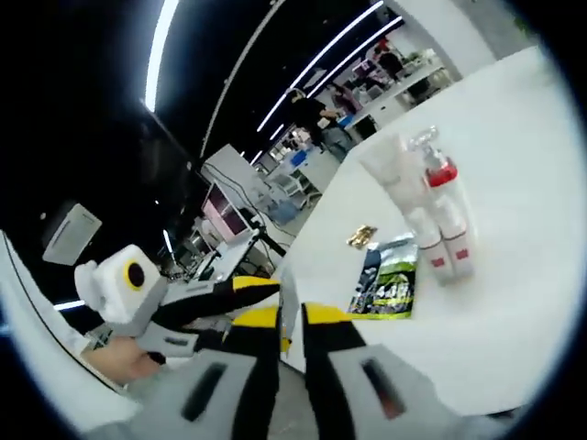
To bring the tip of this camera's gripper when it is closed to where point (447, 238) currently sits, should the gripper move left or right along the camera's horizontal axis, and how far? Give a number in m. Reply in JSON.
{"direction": "right", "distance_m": 0.141}

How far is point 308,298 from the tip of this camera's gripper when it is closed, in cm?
29.8

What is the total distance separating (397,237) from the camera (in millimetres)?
316

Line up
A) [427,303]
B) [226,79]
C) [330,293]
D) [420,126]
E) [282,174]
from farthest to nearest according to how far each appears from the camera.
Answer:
[282,174] > [226,79] > [420,126] > [330,293] > [427,303]

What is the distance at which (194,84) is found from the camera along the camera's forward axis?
2.069m

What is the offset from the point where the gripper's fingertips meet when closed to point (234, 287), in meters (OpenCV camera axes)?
(-0.066, 0.010, 0.043)

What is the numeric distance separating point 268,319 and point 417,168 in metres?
0.194

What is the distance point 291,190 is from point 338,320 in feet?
11.982

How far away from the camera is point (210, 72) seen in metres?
2.050

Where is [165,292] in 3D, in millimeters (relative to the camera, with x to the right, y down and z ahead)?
(-134, 79, 162)

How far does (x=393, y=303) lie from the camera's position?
0.734ft

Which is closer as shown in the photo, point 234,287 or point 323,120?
point 234,287

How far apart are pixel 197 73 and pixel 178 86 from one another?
12.92 inches

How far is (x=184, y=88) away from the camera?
1.987 m

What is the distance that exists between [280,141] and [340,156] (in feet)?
9.681

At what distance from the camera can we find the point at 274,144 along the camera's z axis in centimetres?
501.5

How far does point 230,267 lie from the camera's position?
2.082ft

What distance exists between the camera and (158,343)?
0.338 feet

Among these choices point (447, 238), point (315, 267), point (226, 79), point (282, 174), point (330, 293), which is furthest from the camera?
point (282, 174)

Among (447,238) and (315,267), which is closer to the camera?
(447,238)

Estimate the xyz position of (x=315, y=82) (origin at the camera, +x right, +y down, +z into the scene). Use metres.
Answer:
(0.671, -3.949, 4.499)

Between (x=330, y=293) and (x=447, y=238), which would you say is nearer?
(x=447, y=238)

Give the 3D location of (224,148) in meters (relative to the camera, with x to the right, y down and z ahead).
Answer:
(-1.807, -1.876, 4.699)

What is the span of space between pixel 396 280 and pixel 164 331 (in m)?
0.297

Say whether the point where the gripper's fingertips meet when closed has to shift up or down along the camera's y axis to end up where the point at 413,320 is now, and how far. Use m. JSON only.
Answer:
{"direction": "down", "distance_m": 0.072}

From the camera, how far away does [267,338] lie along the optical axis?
0.069 metres

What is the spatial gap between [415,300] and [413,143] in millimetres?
195
